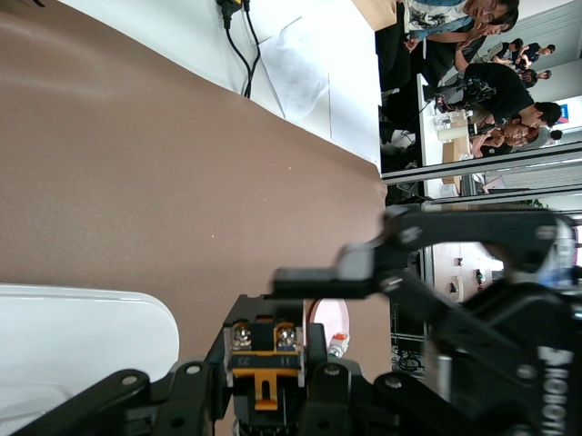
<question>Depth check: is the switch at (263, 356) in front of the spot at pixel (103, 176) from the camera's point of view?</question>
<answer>yep</answer>
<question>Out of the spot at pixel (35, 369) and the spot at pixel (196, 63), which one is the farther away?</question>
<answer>the spot at pixel (196, 63)</answer>
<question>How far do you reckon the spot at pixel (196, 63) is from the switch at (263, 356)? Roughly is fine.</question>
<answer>about 25 inches</answer>
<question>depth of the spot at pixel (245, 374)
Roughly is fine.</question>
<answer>about 5 inches</answer>
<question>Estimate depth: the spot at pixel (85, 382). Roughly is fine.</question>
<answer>about 12 inches</answer>
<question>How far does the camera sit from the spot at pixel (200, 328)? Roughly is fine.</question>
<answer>about 23 inches</answer>
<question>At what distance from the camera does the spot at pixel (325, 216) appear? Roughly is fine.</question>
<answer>about 37 inches</answer>
